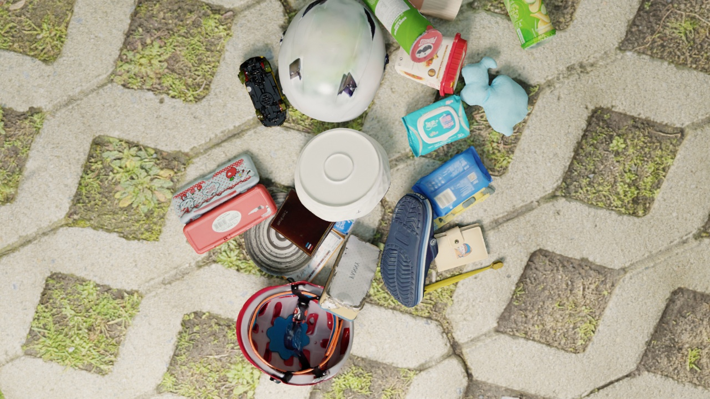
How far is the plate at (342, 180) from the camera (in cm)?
104.6
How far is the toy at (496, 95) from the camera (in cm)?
106.1
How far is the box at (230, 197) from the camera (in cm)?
108.9
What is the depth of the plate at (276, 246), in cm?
110.0
